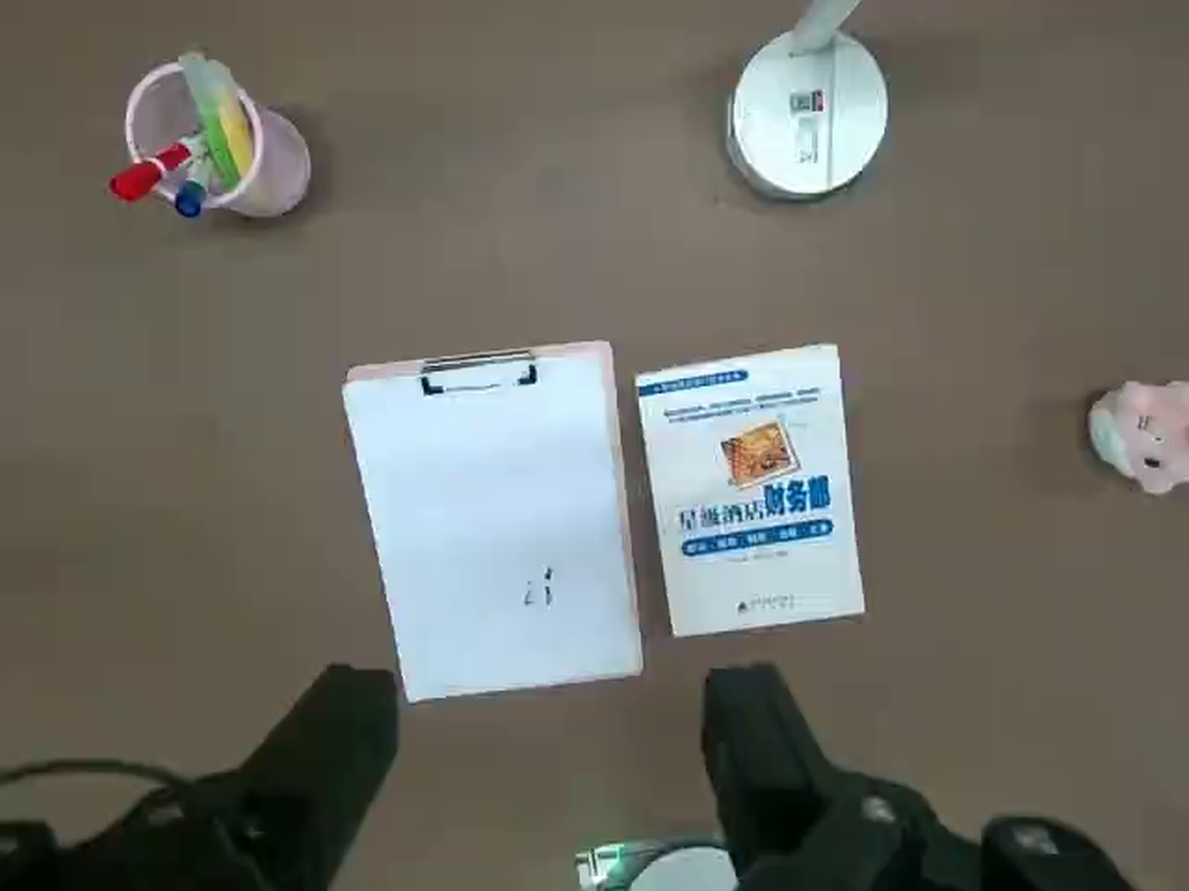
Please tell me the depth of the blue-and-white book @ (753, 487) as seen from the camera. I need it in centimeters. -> Close to 62 centimeters.
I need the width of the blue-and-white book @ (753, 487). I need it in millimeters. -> About 170 millimeters.
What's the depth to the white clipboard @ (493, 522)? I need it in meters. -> 0.63 meters, roughly.
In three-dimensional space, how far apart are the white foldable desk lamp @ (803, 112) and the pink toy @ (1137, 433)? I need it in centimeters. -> Straight line: 37 centimeters.
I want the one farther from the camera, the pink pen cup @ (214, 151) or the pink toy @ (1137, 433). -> The pink toy is deeper.
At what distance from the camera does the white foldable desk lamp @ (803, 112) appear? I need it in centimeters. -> It's roughly 54 centimeters from the lens.
